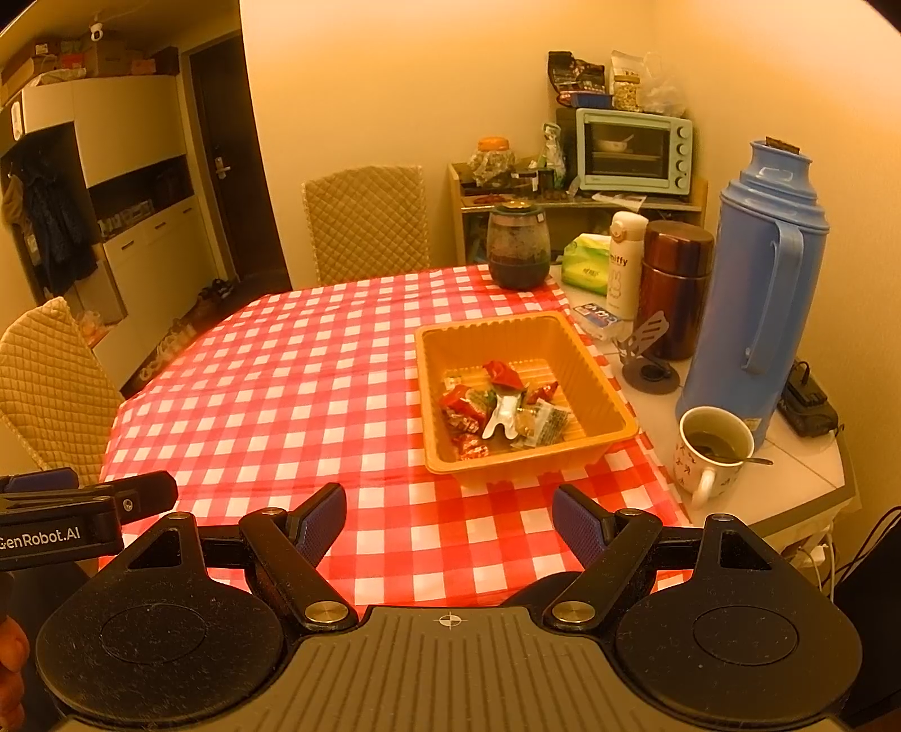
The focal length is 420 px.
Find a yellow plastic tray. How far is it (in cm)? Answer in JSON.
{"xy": [542, 347], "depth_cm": 60.7}
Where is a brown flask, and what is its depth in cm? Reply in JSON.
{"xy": [677, 263], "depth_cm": 50.8}
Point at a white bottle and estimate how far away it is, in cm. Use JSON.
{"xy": [627, 230], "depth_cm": 59.8}
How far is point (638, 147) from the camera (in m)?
1.191
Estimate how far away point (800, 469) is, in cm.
38.4
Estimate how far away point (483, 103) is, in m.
1.336
